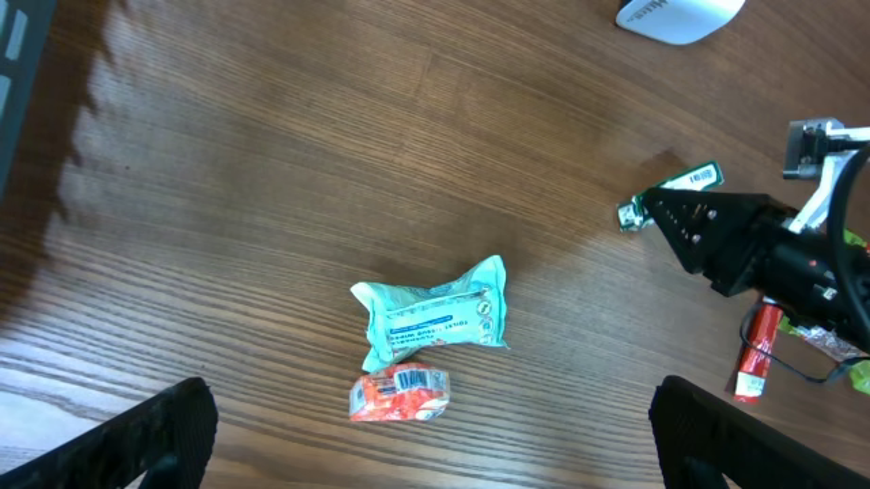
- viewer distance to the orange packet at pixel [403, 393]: 33.0 cm
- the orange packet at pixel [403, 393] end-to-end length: 7.4 cm
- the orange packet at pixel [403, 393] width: 4.1 cm
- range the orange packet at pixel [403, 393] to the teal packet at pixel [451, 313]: 7.0 cm
